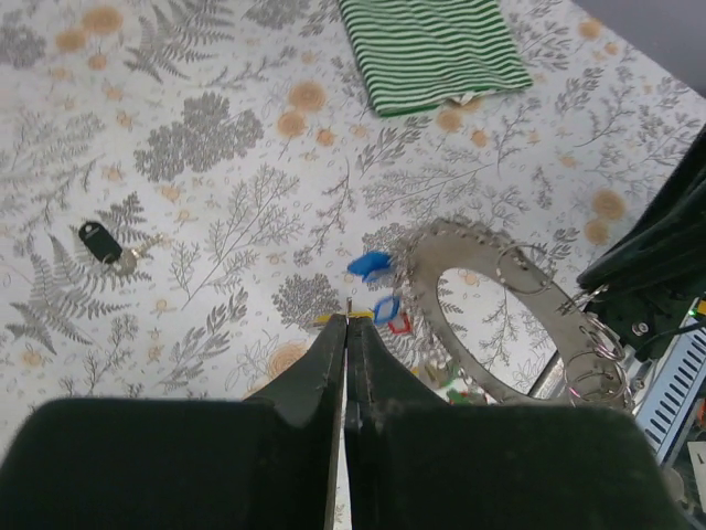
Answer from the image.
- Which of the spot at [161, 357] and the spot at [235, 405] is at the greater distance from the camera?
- The spot at [161, 357]
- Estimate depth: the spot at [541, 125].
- 0.500 metres
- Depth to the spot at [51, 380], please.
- 0.348 metres
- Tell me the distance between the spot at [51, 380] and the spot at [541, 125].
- 0.557 metres
